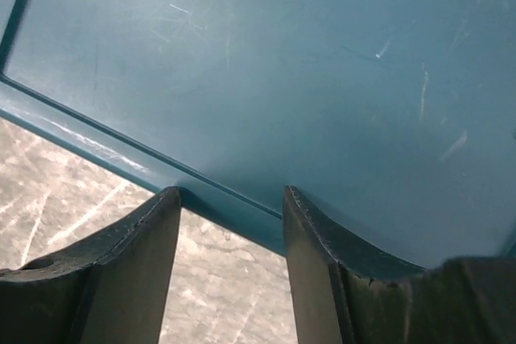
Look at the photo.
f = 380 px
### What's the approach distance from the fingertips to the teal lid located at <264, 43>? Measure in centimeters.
4.0 cm from the fingertips.

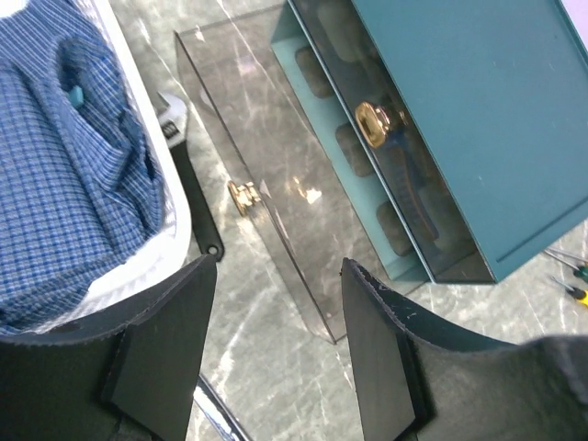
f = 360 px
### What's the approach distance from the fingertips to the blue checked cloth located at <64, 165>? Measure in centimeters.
15.5 cm from the fingertips.

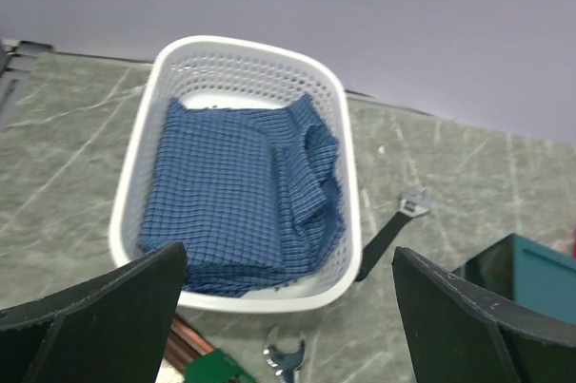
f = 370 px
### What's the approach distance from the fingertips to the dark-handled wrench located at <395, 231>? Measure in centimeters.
22.2 cm from the fingertips.

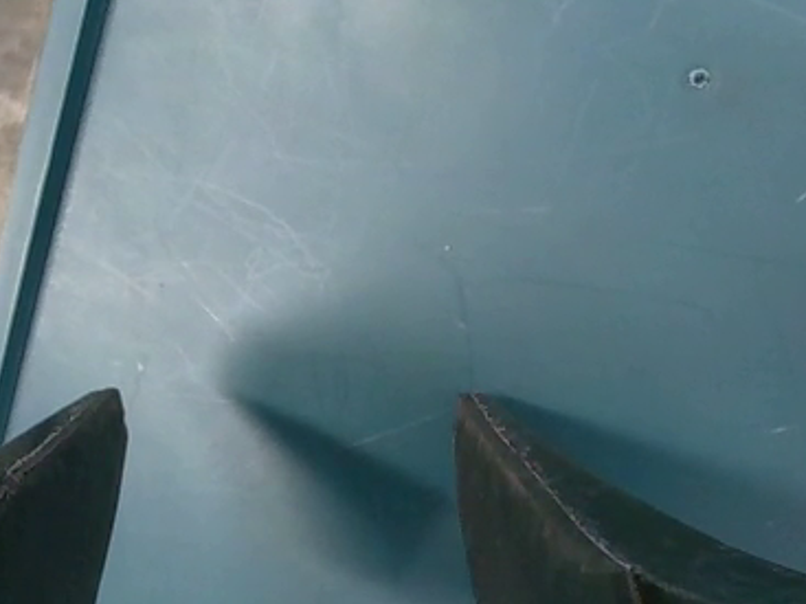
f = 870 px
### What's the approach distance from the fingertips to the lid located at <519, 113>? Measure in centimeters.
3.3 cm from the fingertips.

